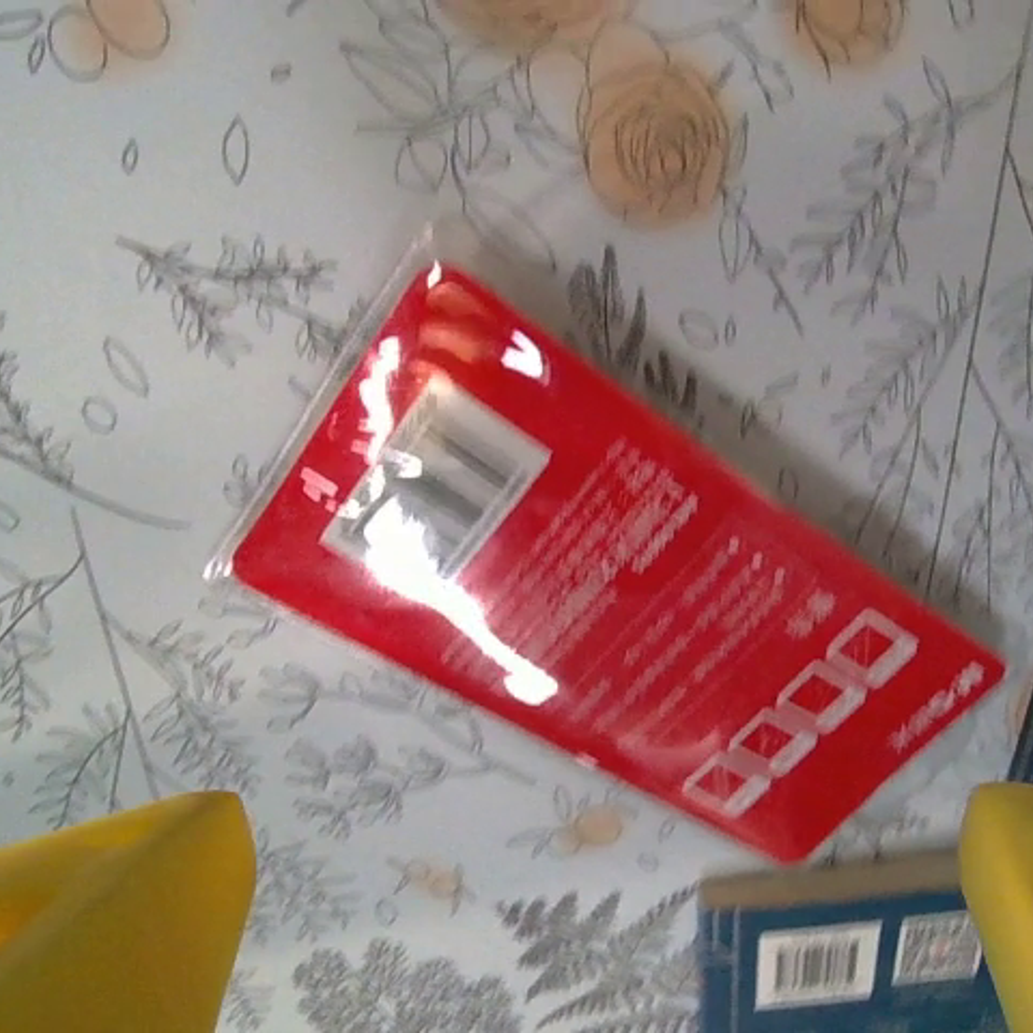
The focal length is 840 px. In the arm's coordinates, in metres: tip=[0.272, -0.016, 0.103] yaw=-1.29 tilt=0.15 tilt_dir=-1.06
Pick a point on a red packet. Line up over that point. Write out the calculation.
Red packet: at (605, 625)
Going straight down, the gripper lands at: (543, 529)
Gap right in the picture ~ 0.013 m
Gap up in the picture ~ -0.024 m
Picture right, in the arm's axes = (cos(yaw), sin(yaw)) = (cos(-1.29), sin(-1.29)) = (0.277, -0.961)
Picture up, in the arm's axes = (-sin(yaw), cos(yaw)) = (0.961, 0.277)
Move = gap right * picture right + gap up * picture up = 0.013 * (0.277, -0.961) + (-0.024) * (0.961, 0.277) = (-0.019, -0.019) m
New position = tip + move = (0.272, -0.016) + (-0.019, -0.019) = (0.253, -0.035) m
Distance to move = sqrt((-0.019)**2 + (-0.019)**2) = 0.027 m
Lined up before moving (within 0.02 m)? 0.027 >= 0.02, so no
